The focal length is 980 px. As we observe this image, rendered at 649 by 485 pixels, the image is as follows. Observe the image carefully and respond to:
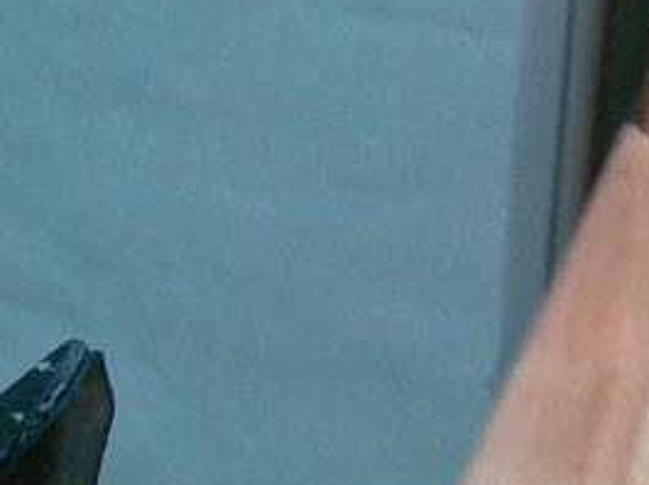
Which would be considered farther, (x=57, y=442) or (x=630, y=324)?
(x=630, y=324)

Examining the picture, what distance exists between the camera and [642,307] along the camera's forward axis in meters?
0.36

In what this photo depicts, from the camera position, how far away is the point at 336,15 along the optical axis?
52.0cm

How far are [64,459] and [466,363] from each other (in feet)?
1.68

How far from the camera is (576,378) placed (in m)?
0.33

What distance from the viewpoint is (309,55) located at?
53.7 centimetres

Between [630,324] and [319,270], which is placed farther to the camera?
[319,270]

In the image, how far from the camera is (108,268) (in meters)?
0.68

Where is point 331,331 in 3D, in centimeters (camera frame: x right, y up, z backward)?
(0.6, -5.5, -62.1)

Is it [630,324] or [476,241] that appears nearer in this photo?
[630,324]

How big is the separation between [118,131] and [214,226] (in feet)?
0.27

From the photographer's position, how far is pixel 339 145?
0.56 m

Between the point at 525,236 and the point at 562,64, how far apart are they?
0.328ft

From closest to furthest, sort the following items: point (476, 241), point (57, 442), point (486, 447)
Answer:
point (57, 442) < point (486, 447) < point (476, 241)

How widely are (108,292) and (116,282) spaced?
0.037 ft

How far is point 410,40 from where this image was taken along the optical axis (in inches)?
20.08

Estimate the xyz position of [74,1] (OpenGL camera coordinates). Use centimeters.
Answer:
(-14.6, 14.2, -58.5)

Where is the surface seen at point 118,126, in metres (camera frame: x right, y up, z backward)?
(-0.125, 0.072, -0.615)

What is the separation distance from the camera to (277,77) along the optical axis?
55.2 centimetres

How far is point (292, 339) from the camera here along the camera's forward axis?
0.64 metres

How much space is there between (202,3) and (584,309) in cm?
29.7

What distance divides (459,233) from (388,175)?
0.171 feet

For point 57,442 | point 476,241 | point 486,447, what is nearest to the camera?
point 57,442
